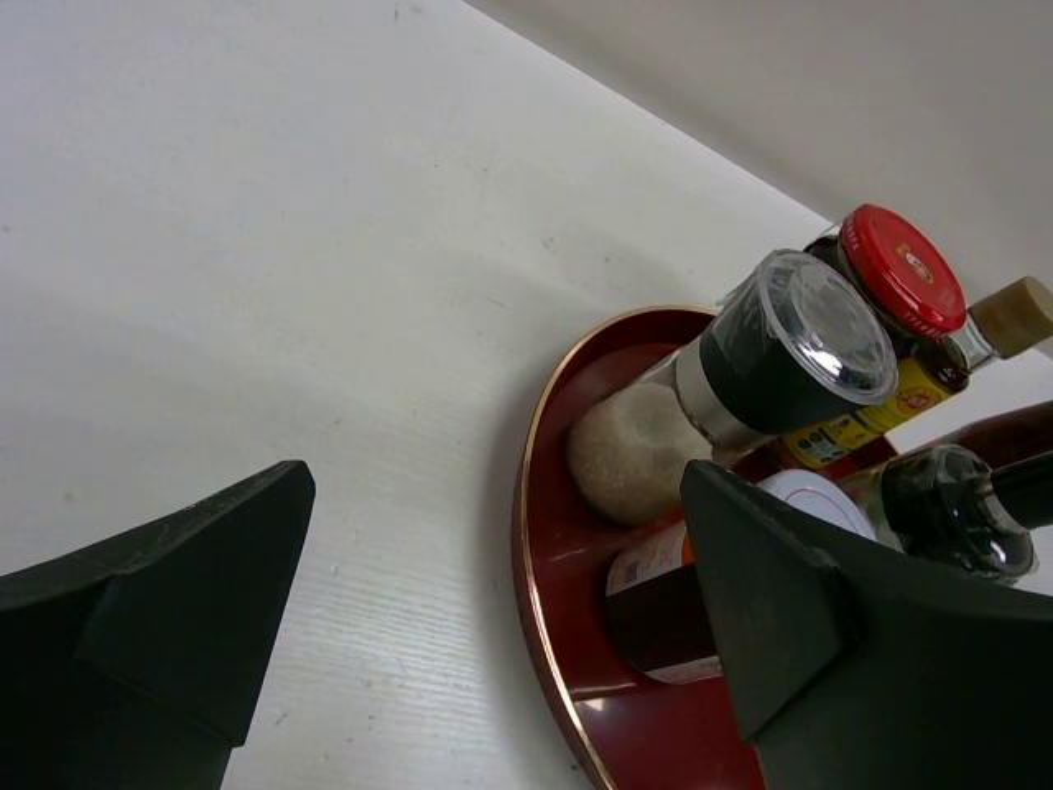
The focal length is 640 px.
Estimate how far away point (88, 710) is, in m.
0.072
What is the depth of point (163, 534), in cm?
9.7
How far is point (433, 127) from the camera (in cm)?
38.2
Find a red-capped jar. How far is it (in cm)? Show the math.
Position in the image: (912, 288)
Endpoints: (846, 220), (945, 334)
Apparent size = √((945 - 846)² + (334 - 220)²) = 151 px
Real size ≈ 6.1 cm
Depth = focal length × real size / apparent size = 640 × 6.1 / 151 = 25.9 cm
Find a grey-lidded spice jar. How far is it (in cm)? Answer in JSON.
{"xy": [795, 354], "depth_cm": 20.0}
